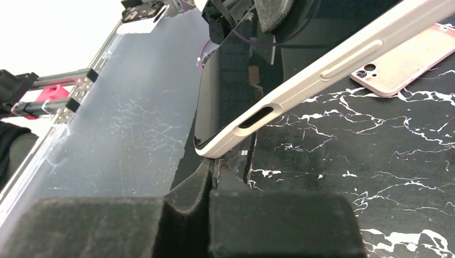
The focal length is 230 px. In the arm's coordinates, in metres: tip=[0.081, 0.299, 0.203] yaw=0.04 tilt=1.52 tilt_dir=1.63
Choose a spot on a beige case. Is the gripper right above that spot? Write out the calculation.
Beige case: at (412, 15)
Going straight down, the gripper lands at: (215, 158)
Error right in the picture ≈ 0.081 m
Error up in the picture ≈ -0.021 m (as if seen from straight overhead; perspective puts the point's pixel above the landing spot)
Picture right, in the arm's axes = (cos(yaw), sin(yaw)) = (cos(0.04), sin(0.04)) = (0.999, 0.040)
Picture up, in the arm's axes = (-sin(yaw), cos(yaw)) = (-0.040, 0.999)
Move = error right · picture right + error up · picture up = 0.081 · (0.999, 0.040) + (-0.021) · (-0.040, 0.999) = (0.082, -0.018) m
Goal = tip + move = (0.081, 0.299) + (0.082, -0.018) = (0.163, 0.281) m
Length of the move = √(0.082² + (-0.018)²) = 0.084 m
Lined up (within 0.02 m)? 0.084 ≥ 0.02, so no
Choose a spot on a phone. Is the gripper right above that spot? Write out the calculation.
Phone: at (335, 33)
Going straight down, the gripper lands at: (215, 158)
Error right in the picture ≈ 0.067 m
Error up in the picture ≈ -0.012 m (as if seen from straight overhead; perspective puts the point's pixel above the landing spot)
Picture right, in the arm's axes = (cos(yaw), sin(yaw)) = (cos(0.04), sin(0.04)) = (0.999, 0.040)
Picture up, in the arm's axes = (-sin(yaw), cos(yaw)) = (-0.040, 0.999)
Move = error right · picture right + error up · picture up = 0.067 · (0.999, 0.040) + (-0.012) · (-0.040, 0.999) = (0.067, -0.009) m
Goal = tip + move = (0.081, 0.299) + (0.067, -0.009) = (0.148, 0.290) m
Length of the move = √(0.067² + (-0.009)²) = 0.068 m
Lined up (within 0.02 m)? 0.068 ≥ 0.02, so no
